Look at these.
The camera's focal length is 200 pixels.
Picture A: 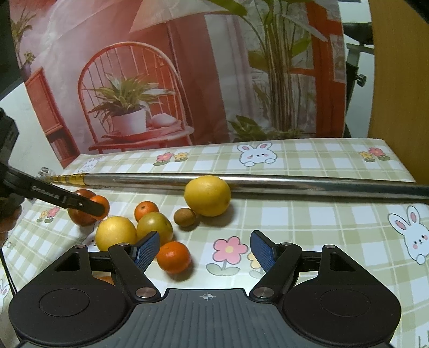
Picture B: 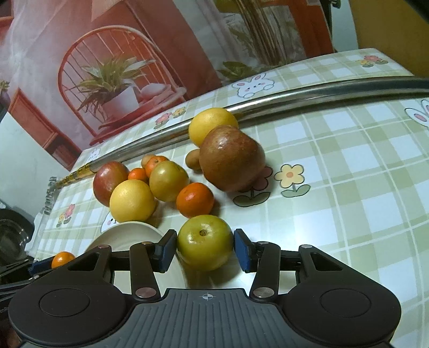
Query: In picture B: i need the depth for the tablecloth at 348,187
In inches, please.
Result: 5.8
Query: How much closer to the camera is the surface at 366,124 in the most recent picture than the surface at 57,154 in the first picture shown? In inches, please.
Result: 23.8
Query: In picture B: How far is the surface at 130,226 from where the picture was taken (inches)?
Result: 8.3
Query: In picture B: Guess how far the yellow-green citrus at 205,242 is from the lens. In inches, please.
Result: 5.0
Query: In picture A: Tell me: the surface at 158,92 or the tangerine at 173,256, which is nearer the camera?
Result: tangerine at 173,256
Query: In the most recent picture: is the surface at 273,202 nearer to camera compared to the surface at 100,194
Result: yes
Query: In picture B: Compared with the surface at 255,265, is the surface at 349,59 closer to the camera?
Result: no
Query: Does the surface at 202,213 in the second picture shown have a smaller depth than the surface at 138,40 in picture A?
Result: yes
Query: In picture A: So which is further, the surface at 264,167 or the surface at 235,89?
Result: surface at 235,89
